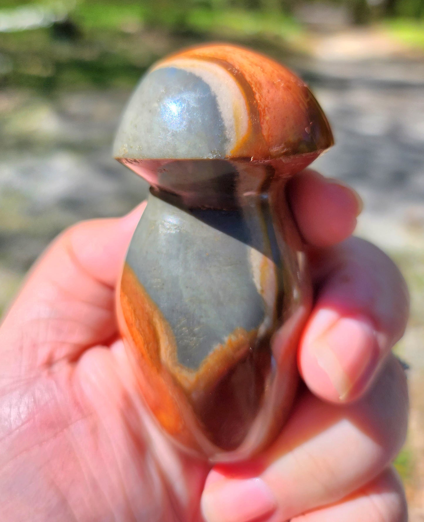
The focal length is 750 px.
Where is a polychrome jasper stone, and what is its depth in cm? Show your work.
Pixel: (216, 245)
Edge pixels: (213, 458), (220, 45)
Span in pixels = √((220 − 213)² + (458 − 45)²) = 413 px
Actual span ≈ 8.2 cm
Distance from the camera = focal length × actual span / span in pixels = 750 × 8.2 / 413 = 14.9 cm
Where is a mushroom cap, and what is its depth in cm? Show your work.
Pixel: (221, 110)
Edge pixels: (126, 110), (322, 110)
Span in pixels = 322 − 126 = 196 px
Actual span ≈ 3.7 cm
Distance from the camera = focal length × actual span / span in pixels = 750 × 3.7 / 196 = 14.2 cm
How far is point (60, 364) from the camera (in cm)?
19.7
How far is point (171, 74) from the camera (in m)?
0.14
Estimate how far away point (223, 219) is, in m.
0.15
